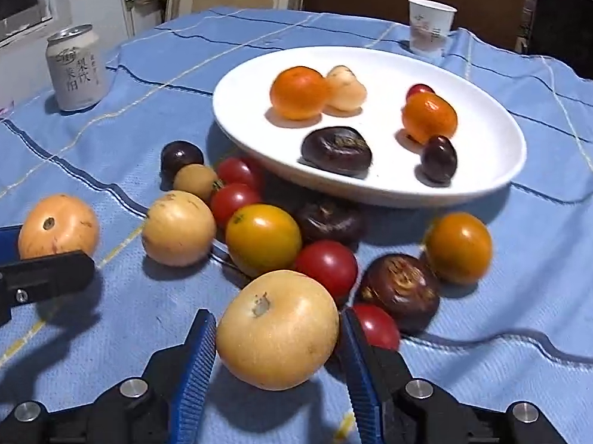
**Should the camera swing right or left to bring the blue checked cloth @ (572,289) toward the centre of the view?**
right

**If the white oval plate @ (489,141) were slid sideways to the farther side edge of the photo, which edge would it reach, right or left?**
left

